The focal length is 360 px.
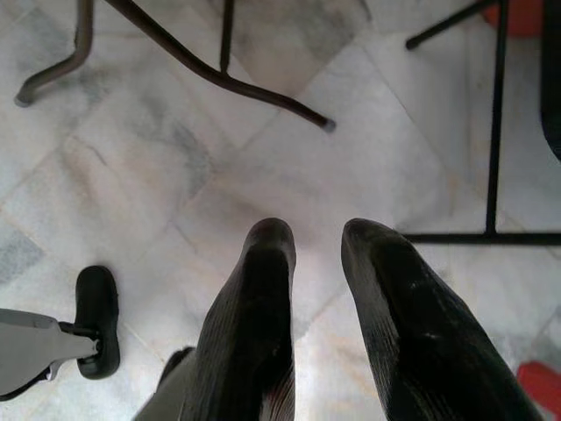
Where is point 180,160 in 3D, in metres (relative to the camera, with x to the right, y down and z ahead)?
(-0.200, -0.087, 0.701)

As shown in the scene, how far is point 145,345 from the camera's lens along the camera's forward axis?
646 mm

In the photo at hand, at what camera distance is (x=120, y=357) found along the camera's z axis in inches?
25.11

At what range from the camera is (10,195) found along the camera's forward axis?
0.691 m

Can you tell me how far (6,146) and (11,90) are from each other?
0.121 m

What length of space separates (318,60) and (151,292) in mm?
576

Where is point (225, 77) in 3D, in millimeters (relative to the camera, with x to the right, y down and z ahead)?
(-89, -207, 572)

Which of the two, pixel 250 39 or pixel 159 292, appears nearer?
pixel 159 292

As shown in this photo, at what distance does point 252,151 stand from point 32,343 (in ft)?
1.522

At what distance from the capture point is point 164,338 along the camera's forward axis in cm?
64.8

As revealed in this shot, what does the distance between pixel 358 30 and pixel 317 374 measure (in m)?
0.708

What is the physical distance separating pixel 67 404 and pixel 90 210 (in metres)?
0.355

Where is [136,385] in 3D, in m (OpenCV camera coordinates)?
(-0.262, 0.329, 0.635)

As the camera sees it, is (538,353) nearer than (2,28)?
Yes

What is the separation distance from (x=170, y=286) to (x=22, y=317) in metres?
0.262

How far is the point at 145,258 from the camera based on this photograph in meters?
0.670

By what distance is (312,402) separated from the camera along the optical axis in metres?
0.641

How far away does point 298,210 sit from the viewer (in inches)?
27.19

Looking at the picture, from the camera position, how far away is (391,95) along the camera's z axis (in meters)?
0.735

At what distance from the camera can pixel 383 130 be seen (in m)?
0.721
